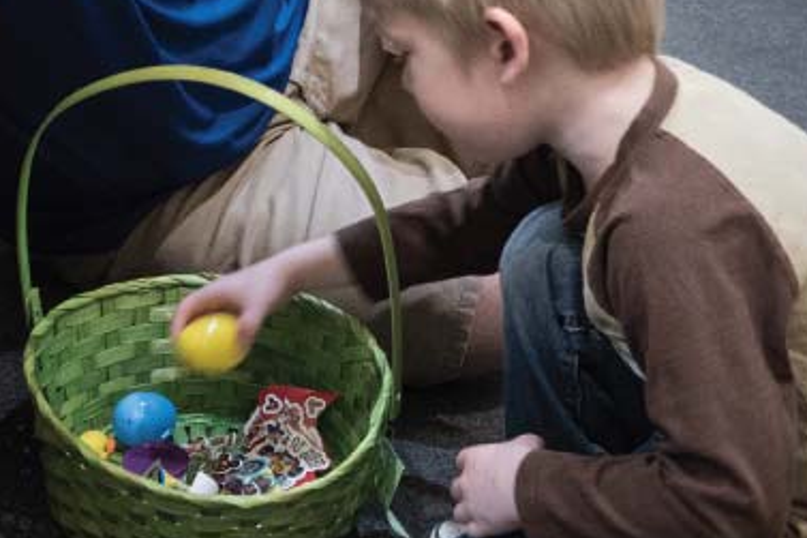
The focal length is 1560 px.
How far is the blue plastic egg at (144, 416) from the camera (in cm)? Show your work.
Edge pixels: (111, 420), (177, 420)
Physical size: about 4.9 cm
Size in pixels = 177 - 111 = 66 px
Depth = focal length * physical size / size in pixels = 1560 * 4.9 / 66 = 115.8 cm
